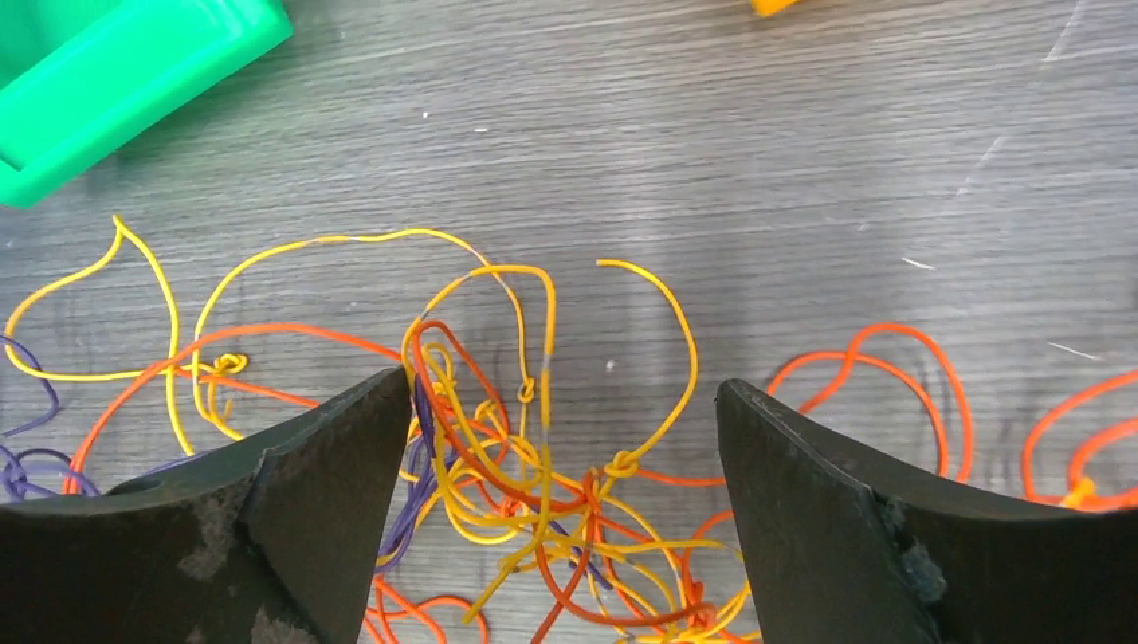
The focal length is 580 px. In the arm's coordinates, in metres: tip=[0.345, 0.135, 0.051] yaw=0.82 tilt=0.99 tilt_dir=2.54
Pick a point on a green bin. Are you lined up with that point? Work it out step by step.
Green bin: at (108, 61)
Going straight down, the gripper lands at: (587, 387)
Gap right in the image ≈ -0.142 m
Gap up in the image ≈ 0.100 m
Image right, in the arm's axes = (cos(yaw), sin(yaw)) = (cos(0.82), sin(0.82)) = (0.682, 0.731)
Image up, in the arm's axes = (-sin(yaw), cos(yaw)) = (-0.731, 0.682)
Move = gap right · image right + gap up · image up = -0.142 · (0.682, 0.731) + 0.100 · (-0.731, 0.682) = (-0.170, -0.036) m
Target = tip + move = (0.345, 0.135) + (-0.170, -0.036) = (0.175, 0.099) m
Length of the move = √((-0.170)² + (-0.036)²) = 0.174 m
Lined up (within 0.02 m)? 0.174 ≥ 0.02, so no
